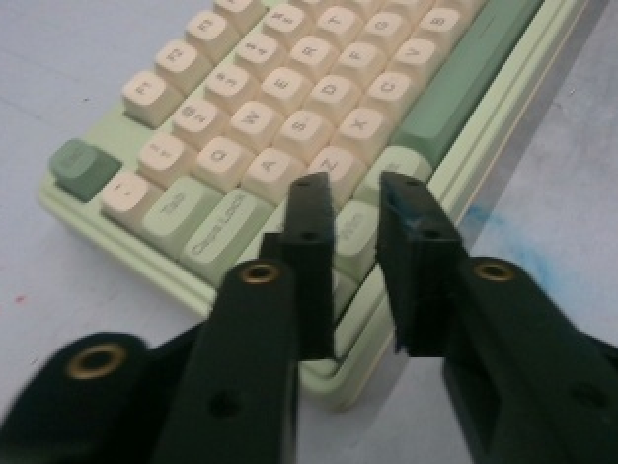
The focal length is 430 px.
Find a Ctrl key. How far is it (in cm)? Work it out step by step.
Position in the image: (83, 166)
Edges: (62, 188), (97, 148)
Size in the image = √((97 - 62)² + (188 - 148)²) = 53 px
Real size ≈ 2.0 cm
Depth = focal length · real size / size in the image = 430 · 2.0 / 53 = 16.2 cm
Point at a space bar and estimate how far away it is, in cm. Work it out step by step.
Position in the image: (435, 121)
Edges: (448, 59), (488, 86)
Size in the image = √((488 - 448)² + (86 - 59)²) = 48 px
Real size ≈ 1.7 cm
Depth = focal length · real size / size in the image = 430 · 1.7 / 48 = 15.2 cm
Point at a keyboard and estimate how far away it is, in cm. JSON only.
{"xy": [350, 89], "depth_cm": 15.4}
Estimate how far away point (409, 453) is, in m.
0.12
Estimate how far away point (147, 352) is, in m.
0.06
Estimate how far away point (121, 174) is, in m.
0.15
